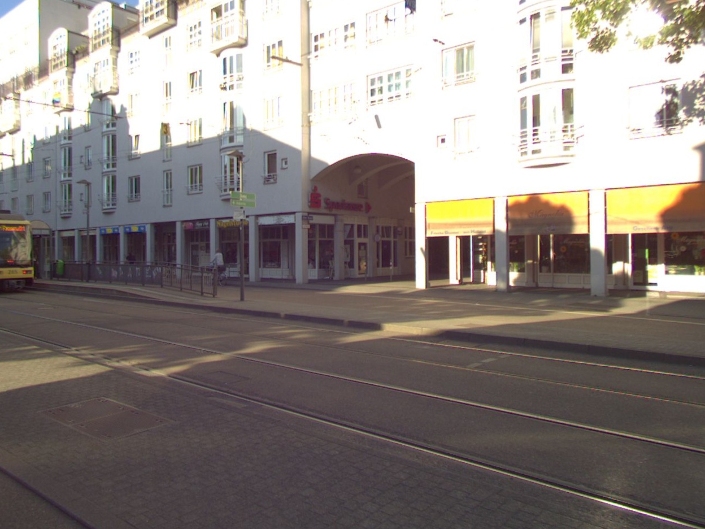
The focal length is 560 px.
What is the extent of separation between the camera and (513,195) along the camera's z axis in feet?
68.9

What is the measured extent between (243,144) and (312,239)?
623 cm

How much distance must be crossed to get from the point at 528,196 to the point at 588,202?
2.01m

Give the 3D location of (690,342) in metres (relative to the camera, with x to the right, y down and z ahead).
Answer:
(5.14, 1.15, 9.03)

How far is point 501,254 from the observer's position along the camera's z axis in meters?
21.1

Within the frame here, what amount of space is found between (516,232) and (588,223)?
95.2 inches

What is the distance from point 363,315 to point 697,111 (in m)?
12.0

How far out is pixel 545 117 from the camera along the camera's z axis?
65.0 feet

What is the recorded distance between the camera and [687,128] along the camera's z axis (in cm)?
1743

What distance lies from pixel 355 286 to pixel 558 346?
16.6 metres

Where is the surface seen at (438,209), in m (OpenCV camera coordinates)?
(3.36, -2.14, 22.62)

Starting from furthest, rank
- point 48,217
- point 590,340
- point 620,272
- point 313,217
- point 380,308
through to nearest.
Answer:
point 48,217 → point 313,217 → point 620,272 → point 380,308 → point 590,340

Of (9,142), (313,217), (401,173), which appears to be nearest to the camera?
(313,217)

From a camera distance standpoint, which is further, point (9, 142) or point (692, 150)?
point (9, 142)

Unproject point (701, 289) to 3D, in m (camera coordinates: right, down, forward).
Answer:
(11.82, 0.79, 20.06)

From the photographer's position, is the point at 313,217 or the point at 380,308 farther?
the point at 313,217

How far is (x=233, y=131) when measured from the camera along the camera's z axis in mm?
29667

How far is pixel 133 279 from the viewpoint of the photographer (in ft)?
73.0

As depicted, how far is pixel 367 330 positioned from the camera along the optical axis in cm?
1140

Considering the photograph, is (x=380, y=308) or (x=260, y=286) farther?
(x=260, y=286)

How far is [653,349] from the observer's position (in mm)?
8406

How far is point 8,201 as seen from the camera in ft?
161

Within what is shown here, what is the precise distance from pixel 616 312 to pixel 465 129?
945 centimetres
